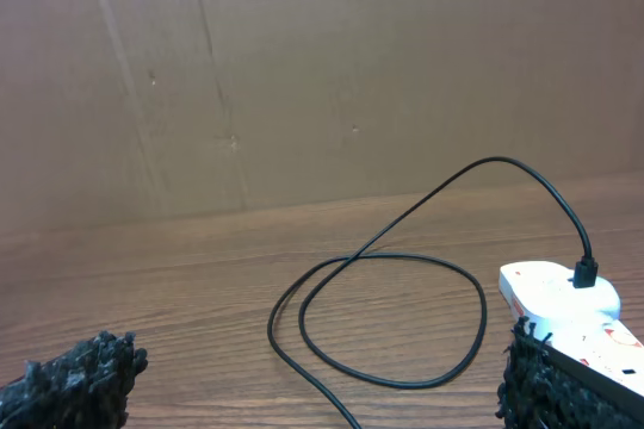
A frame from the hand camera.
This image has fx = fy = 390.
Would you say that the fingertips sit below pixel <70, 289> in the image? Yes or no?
Yes.
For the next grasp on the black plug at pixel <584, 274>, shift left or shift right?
To line up with the black plug at pixel <584, 274>, the gripper must shift right.
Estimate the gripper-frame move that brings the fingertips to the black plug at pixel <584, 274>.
Using the gripper's own axes, the move from the fingertips to the black plug at pixel <584, 274> is 19.0 centimeters to the right, 8.7 centimeters down and 16.7 centimeters forward.
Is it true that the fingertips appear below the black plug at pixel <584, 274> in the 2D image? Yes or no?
Yes.
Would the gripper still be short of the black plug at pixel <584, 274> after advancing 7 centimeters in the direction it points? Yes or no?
Yes
